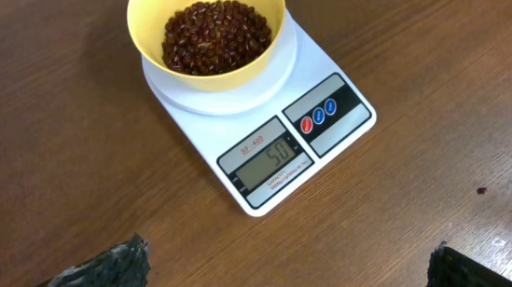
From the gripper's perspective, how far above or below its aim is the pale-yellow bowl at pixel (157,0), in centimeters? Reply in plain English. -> You need 7.7 centimeters up.
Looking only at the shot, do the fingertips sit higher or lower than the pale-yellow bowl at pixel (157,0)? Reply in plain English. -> The fingertips are lower in the shot.
